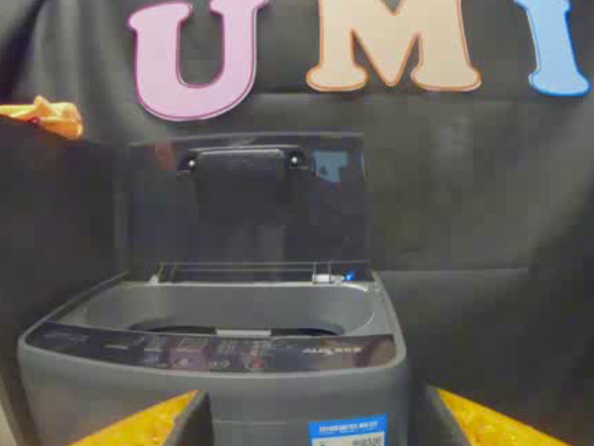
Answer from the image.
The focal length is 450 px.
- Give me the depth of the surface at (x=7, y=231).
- The range from the camera to the surface at (x=7, y=231) is 383 millimeters.
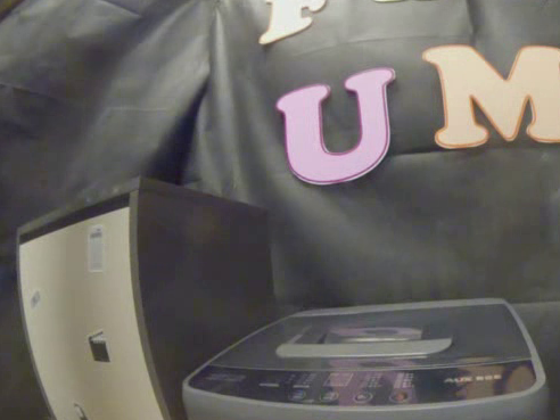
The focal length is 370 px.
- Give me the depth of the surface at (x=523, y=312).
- The range from the camera to the surface at (x=523, y=312) is 567 millimeters.
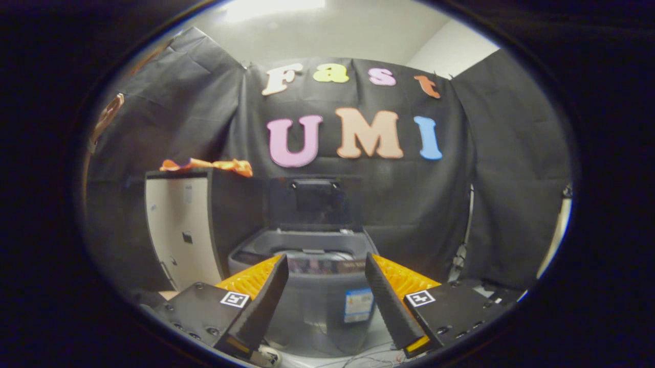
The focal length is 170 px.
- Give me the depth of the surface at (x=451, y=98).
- The range from the camera to the surface at (x=451, y=98) is 747 millimeters.
